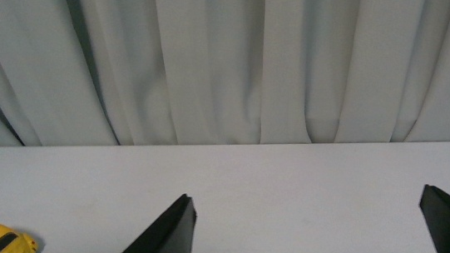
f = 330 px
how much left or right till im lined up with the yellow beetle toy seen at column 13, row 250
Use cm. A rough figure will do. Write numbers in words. Twenty-nine centimetres left.
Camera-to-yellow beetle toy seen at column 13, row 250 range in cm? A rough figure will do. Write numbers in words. Thirty-seven centimetres.
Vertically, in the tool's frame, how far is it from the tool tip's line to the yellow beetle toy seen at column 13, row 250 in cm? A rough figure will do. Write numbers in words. Twenty-four centimetres down.
